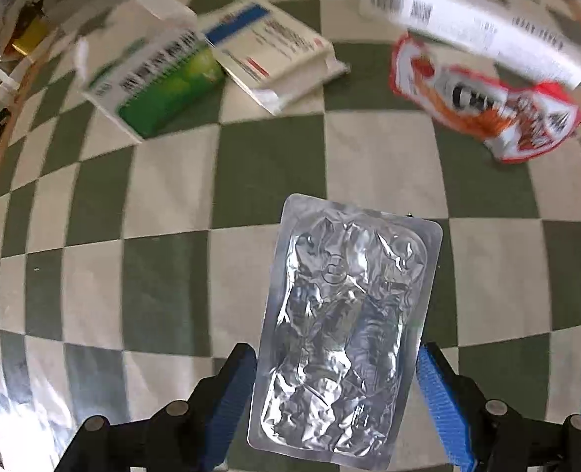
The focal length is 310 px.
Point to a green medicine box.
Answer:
(158, 78)

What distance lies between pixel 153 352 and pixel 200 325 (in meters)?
0.05

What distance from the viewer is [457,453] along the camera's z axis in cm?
5.5

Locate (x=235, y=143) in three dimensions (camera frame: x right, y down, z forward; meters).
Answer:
(-0.044, -0.072, 0.228)

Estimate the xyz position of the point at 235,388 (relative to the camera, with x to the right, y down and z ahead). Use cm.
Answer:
(-1.8, 4.6, 8.5)

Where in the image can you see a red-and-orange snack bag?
(491, 103)

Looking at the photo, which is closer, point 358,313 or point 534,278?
point 358,313

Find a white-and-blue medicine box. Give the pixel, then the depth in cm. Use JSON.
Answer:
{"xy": [273, 53], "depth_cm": 23.2}

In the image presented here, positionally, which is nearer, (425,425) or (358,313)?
(358,313)

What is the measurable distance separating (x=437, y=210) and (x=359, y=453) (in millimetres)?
162

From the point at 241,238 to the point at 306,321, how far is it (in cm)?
10.3

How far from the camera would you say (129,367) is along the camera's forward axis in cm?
20.3

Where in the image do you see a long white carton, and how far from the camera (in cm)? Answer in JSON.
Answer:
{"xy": [461, 24], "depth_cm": 22.6}

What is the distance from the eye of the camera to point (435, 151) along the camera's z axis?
205 millimetres

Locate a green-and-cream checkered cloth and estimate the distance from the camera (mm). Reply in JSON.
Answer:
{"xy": [262, 162], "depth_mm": 221}

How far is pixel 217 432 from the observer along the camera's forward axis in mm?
66

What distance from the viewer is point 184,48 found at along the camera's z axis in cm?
20.3

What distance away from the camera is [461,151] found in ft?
0.66

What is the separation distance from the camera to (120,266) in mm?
221

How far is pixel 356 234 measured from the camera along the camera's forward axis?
119 mm

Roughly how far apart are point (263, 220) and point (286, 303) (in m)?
0.10
